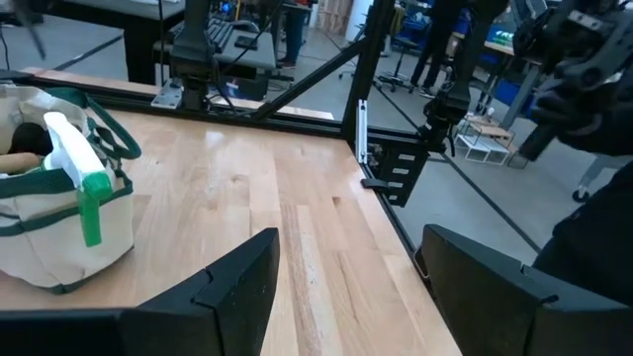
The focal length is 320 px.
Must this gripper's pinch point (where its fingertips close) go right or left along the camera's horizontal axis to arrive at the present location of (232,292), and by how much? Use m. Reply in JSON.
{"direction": "left", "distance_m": 0.028}

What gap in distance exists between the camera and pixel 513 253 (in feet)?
6.680

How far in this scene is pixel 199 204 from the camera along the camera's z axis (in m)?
0.461

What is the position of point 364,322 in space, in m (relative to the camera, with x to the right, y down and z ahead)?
(0.050, 0.156, 0.352)

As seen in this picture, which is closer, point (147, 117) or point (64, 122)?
point (64, 122)

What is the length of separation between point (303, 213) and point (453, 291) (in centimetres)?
41.5

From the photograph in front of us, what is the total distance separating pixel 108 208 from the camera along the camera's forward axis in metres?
0.274

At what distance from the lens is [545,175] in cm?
337.5

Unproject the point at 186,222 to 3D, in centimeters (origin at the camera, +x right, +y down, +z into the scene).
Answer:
(-17.5, 5.5, 42.2)

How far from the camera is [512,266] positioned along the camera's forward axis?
0.241 ft

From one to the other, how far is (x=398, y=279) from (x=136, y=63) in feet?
3.116

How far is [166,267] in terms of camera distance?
35.6 cm

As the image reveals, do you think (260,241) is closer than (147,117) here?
Yes

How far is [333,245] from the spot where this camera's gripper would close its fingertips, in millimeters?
347

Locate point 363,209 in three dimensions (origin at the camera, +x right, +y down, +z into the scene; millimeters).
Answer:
(75, 47, 541)

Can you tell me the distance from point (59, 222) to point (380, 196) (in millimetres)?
467

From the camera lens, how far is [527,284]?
64 millimetres

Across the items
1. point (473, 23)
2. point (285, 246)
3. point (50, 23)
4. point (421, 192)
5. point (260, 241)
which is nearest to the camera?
point (260, 241)

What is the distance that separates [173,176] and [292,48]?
3.774 metres

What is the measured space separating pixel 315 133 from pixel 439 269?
680 millimetres

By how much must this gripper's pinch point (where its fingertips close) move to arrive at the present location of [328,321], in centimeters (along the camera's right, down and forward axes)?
(0.0, 13.2, 23.4)

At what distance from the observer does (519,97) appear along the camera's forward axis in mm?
3562

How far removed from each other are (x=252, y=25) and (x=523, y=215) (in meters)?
2.411

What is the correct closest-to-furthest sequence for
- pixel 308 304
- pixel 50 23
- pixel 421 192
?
pixel 308 304, pixel 421 192, pixel 50 23

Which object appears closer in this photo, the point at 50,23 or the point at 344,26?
the point at 50,23

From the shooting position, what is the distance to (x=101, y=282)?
32.4 centimetres

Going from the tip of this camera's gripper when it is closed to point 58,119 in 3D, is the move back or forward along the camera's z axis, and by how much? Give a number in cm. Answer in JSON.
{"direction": "forward", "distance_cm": 12.4}
